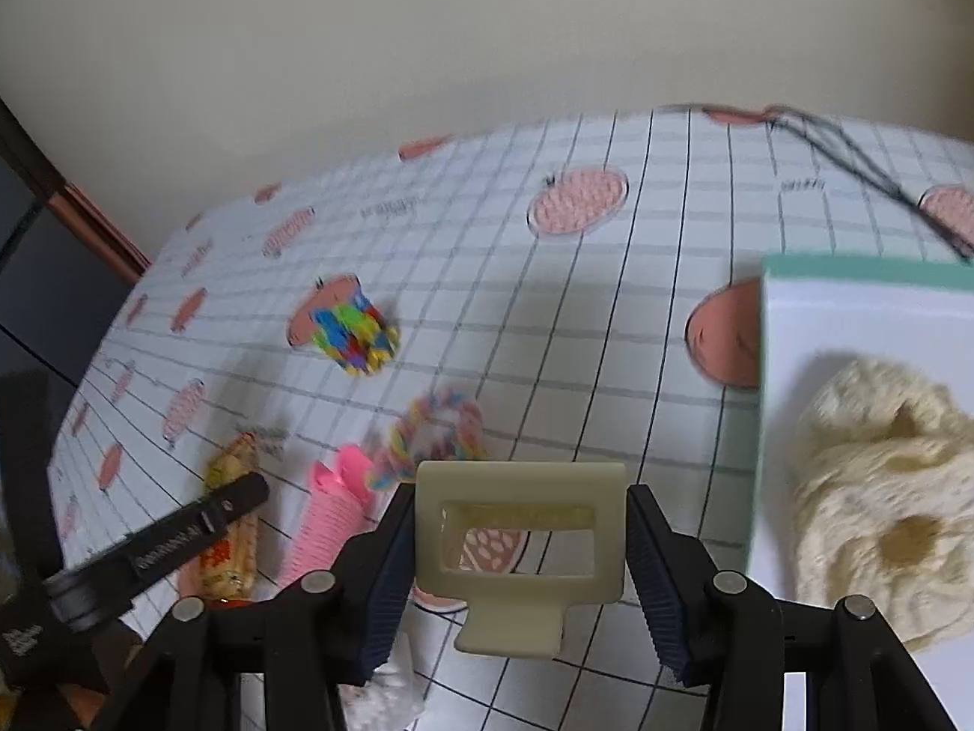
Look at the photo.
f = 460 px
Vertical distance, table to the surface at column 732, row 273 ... 0.0 in.
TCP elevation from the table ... 2.3 in.
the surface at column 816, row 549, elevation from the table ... 1.0 in.
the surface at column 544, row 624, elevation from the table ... 3.0 in.
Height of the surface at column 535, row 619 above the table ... 3.0 in.
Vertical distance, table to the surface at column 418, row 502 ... 3.4 in.
